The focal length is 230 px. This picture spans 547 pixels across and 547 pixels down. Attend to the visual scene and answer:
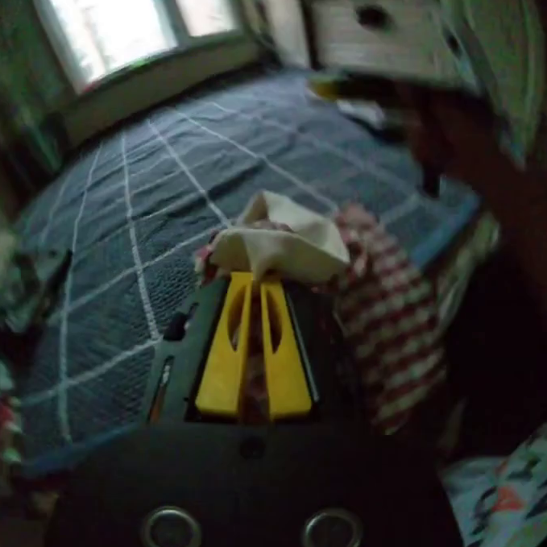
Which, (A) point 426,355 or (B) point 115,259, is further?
(B) point 115,259

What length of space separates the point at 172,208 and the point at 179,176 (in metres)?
0.183

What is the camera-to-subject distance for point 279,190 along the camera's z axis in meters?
0.534

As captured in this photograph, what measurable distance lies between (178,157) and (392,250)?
791 millimetres

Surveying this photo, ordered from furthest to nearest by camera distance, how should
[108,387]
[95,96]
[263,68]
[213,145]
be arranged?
1. [263,68]
2. [95,96]
3. [213,145]
4. [108,387]

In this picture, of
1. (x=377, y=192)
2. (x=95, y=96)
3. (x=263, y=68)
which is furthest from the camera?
(x=263, y=68)

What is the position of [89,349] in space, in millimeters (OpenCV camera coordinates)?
(-327, 138, 309)

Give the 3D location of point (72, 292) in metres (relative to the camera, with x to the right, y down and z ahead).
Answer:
(-0.471, 0.045, 0.401)

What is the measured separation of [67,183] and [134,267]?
1177mm

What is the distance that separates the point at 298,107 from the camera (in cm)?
94.5

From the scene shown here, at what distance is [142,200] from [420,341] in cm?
74.5

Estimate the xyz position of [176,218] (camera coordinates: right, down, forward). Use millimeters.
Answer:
(-235, -134, 508)

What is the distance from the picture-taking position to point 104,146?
3.930 ft

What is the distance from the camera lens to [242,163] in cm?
64.5

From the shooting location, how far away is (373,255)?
1.186 ft

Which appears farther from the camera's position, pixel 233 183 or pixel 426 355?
pixel 233 183

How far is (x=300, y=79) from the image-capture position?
1373 mm

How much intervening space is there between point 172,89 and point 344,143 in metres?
1.928

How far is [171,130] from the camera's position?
1012 mm

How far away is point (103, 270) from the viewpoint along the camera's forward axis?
0.428 meters

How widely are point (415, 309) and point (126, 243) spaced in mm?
609

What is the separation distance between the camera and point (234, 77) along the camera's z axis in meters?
1.710

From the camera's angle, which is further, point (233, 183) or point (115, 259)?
point (233, 183)
